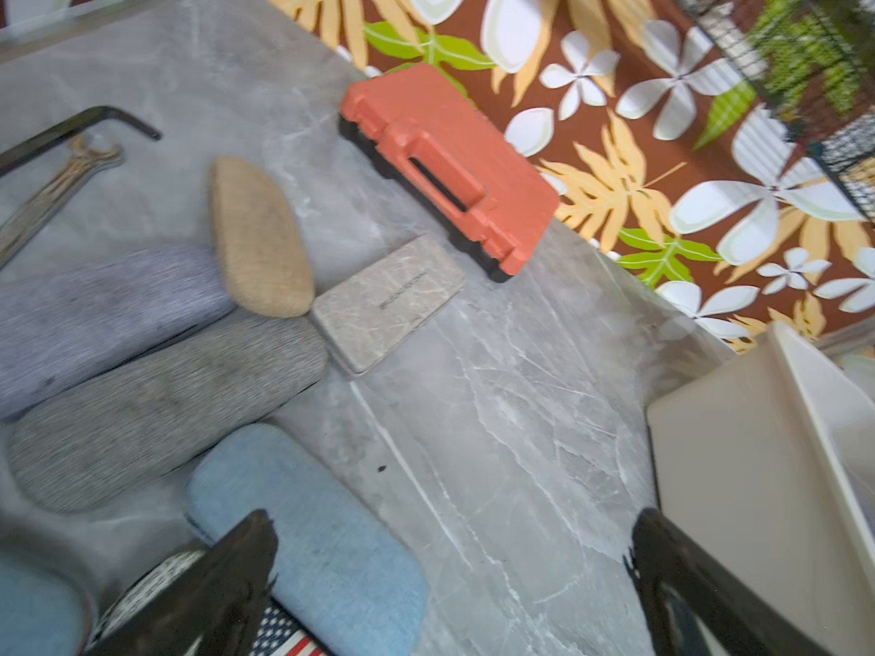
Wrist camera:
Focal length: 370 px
Prompt: What's the move from fingertips to the hex key, per gripper axis in cm? Round it. Format: JSON Positive means left and down and forward.
Response: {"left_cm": 29, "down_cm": -7, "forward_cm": 21}

Prompt: Could you work out how far sideways the hand needs to shift to line up with the grey marbled case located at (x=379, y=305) in cm? Round it. Format: JSON Positive means left.
Response: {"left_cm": 6}

Prompt: How much more must the gripper move forward for its fingers to be level with the grey marbled case in cm? Round it. Format: JSON
Response: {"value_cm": 23}

